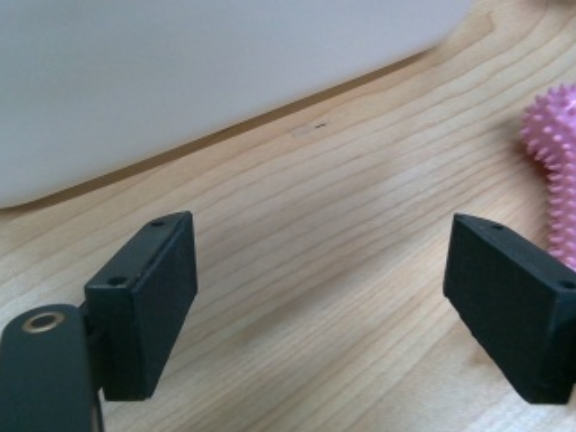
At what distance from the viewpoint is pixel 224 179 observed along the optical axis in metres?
0.15

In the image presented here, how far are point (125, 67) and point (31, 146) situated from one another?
0.04 m

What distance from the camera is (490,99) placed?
189 millimetres

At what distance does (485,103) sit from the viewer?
188 millimetres

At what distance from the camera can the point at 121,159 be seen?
13.7 cm

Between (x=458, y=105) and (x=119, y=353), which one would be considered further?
(x=458, y=105)

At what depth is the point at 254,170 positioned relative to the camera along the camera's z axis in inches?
6.16

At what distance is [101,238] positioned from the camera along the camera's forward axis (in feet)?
0.45

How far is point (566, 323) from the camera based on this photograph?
0.219 feet

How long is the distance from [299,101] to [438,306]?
0.340 ft

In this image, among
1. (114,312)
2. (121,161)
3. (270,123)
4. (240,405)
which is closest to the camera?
(114,312)

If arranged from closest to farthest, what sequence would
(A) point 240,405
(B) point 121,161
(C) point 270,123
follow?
(A) point 240,405
(B) point 121,161
(C) point 270,123

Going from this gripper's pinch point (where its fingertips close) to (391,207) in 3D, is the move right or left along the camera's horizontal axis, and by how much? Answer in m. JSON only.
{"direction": "right", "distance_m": 0.032}

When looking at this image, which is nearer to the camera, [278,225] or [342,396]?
[342,396]

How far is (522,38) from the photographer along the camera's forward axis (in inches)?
8.54

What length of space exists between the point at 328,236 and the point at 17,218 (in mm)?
112

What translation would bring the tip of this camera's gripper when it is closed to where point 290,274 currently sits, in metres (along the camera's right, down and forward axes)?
(-0.008, 0.013, 0.023)

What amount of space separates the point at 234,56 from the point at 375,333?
4.06 inches

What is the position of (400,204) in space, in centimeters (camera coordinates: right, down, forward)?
(4.5, -0.5, 15.5)

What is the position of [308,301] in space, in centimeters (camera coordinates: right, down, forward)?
(0.7, 2.9, 13.3)

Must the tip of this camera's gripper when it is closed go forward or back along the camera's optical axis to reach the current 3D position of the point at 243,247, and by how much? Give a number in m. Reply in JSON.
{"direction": "forward", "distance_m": 0.027}

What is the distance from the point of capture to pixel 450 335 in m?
0.13

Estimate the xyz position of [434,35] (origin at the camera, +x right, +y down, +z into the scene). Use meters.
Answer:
(0.068, -0.084, 0.182)

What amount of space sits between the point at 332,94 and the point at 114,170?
101 millimetres

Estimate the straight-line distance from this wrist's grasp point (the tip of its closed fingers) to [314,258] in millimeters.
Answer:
28

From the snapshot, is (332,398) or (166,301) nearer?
(166,301)

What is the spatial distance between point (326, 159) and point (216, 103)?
50 mm
